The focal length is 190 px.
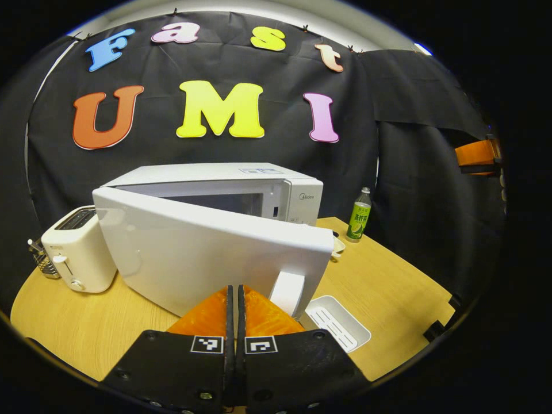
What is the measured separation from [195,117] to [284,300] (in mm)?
715

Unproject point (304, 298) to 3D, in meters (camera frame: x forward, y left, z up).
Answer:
(0.153, -0.031, -0.096)

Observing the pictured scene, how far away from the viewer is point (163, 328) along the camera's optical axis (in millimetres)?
203

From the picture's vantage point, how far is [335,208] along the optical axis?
913 mm

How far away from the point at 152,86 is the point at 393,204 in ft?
4.266

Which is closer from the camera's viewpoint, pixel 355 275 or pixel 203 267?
pixel 203 267

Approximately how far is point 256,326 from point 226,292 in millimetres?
50

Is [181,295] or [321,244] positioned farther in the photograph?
[181,295]

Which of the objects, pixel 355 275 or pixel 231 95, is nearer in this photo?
pixel 355 275

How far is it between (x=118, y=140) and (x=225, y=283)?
2.203 feet

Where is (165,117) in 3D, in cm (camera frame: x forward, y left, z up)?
(50.9, 38.5, 38.3)

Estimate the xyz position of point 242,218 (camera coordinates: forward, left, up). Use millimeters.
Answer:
(153, 28, -11)

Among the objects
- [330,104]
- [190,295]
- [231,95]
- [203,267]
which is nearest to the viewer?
[203,267]

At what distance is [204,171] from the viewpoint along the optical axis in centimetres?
35.1

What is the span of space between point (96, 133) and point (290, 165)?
2.651 feet

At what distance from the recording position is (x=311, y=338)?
0.064 meters

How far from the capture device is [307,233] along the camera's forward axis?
0.142m

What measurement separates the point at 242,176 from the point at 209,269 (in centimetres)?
20.4

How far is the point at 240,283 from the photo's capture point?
0.517ft

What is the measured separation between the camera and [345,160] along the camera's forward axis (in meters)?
0.847

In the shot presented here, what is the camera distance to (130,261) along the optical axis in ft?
0.656

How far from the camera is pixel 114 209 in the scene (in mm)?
165

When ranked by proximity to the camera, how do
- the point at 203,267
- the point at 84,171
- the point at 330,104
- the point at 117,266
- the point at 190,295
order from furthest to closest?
the point at 330,104 > the point at 84,171 > the point at 117,266 > the point at 190,295 > the point at 203,267
